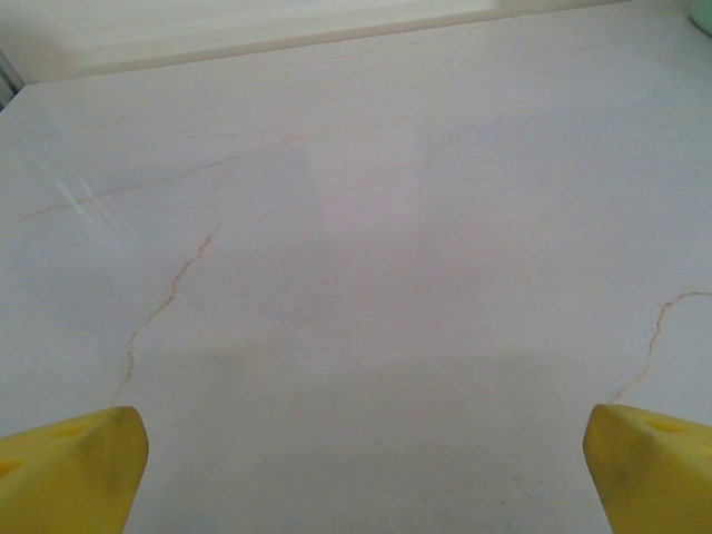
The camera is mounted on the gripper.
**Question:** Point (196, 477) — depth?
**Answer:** approx. 14.9 cm

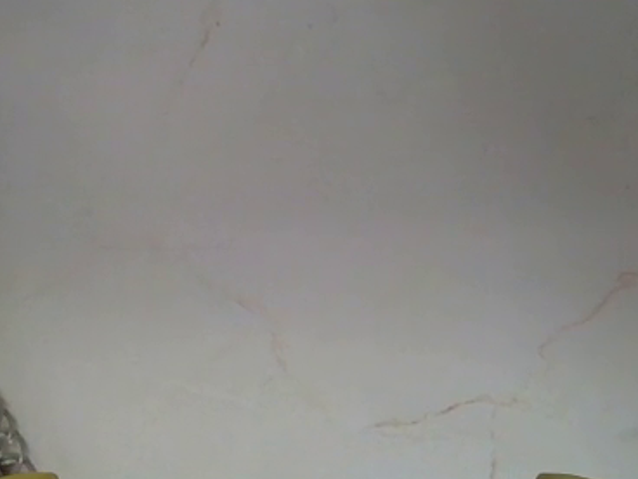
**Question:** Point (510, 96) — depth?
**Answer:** approx. 19.7 cm

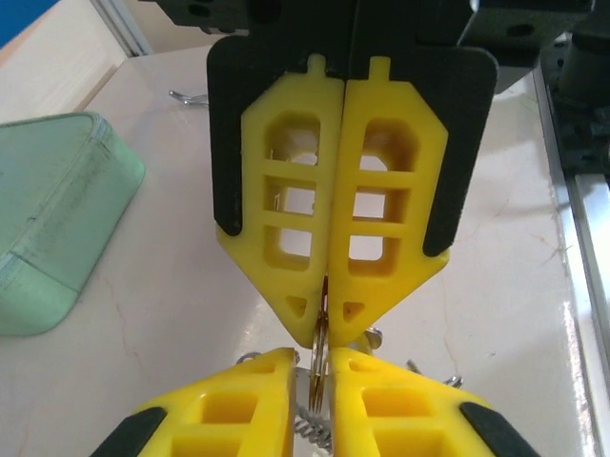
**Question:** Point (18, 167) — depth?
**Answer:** approx. 41.5 cm

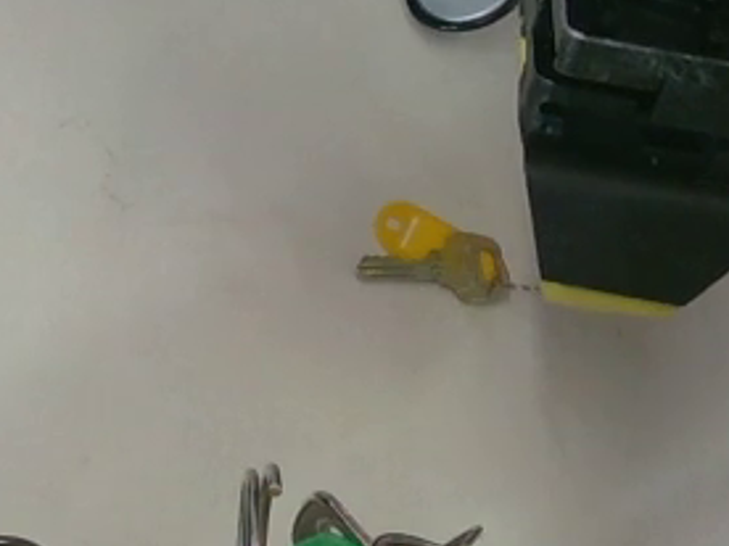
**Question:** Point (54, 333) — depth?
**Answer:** approx. 28.4 cm

